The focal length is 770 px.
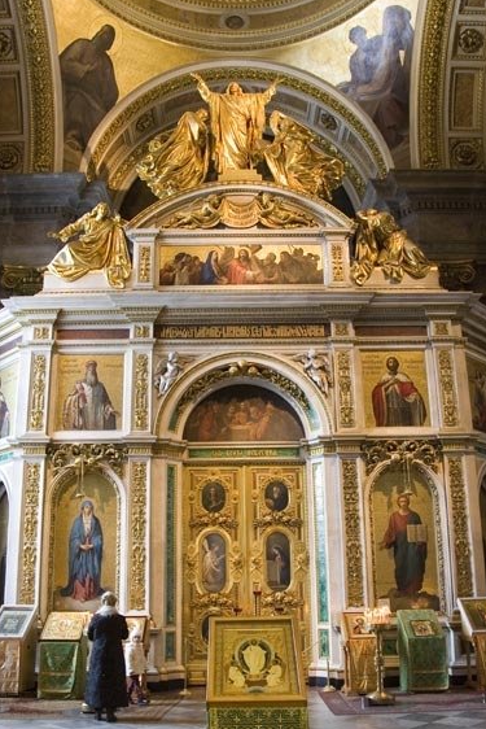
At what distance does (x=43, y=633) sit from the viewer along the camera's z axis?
11539 mm

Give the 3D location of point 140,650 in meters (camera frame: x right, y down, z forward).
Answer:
(-1.53, 4.27, 11.30)

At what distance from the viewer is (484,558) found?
13.4 metres

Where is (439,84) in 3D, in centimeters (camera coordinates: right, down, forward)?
(450, -637, 1794)

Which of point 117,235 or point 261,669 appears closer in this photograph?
point 261,669

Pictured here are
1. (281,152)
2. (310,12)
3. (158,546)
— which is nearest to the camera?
(158,546)

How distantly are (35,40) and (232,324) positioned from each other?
8.45 m

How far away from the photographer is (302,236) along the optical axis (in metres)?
14.5

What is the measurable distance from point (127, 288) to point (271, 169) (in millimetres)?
4024

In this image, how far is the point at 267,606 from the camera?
13.0 m

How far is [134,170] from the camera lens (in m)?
20.2

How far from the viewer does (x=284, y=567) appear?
43.7ft

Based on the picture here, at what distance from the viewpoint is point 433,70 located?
17908mm

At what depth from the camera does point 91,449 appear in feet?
43.0

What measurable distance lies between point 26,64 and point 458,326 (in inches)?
435

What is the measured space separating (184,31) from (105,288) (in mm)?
8746

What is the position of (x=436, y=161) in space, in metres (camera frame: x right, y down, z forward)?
(4.44, -4.65, 17.97)

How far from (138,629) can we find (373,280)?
7393 mm

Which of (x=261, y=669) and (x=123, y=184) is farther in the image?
(x=123, y=184)

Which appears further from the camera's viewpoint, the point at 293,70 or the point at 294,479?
the point at 293,70

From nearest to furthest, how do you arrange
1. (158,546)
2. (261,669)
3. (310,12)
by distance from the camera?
(261,669) → (158,546) → (310,12)

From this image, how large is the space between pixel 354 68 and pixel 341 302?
8180mm

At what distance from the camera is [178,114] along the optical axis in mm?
20545
